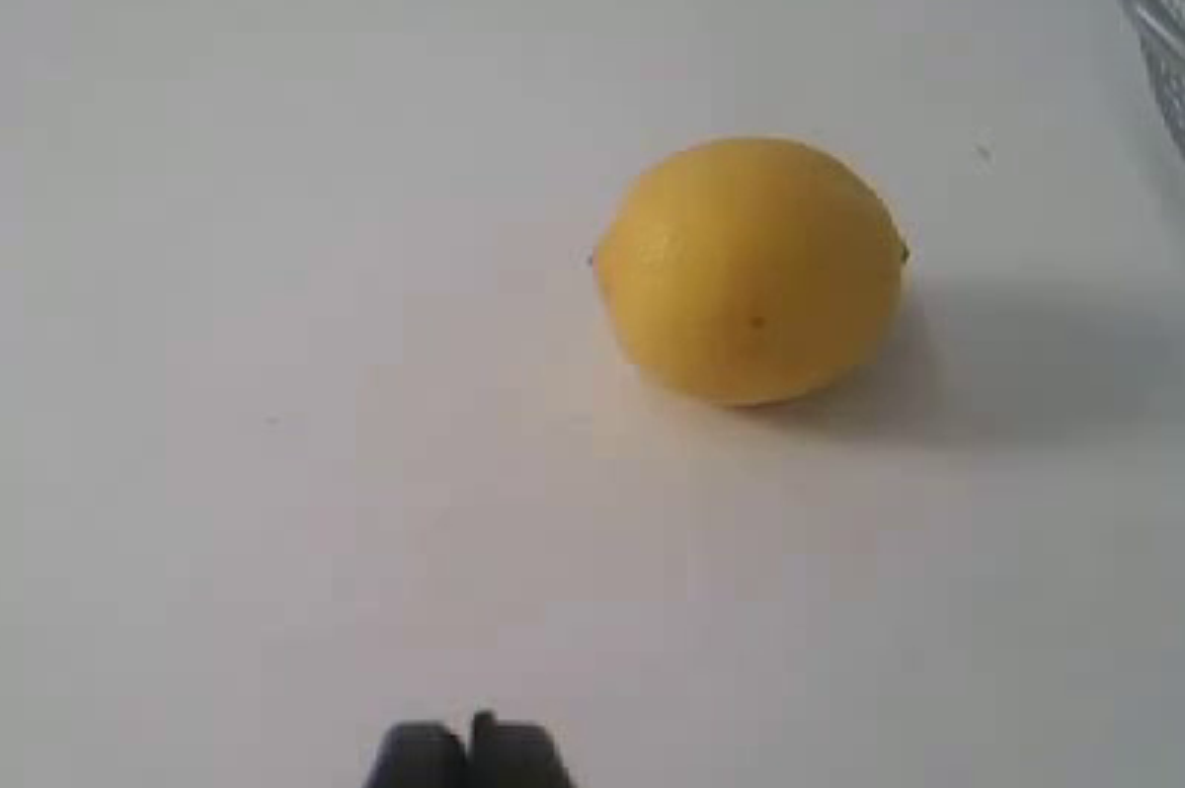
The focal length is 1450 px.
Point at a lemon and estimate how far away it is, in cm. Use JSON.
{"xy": [748, 274], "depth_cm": 28.1}
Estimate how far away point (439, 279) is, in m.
0.358
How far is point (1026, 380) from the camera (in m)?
0.323
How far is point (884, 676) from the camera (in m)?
0.267
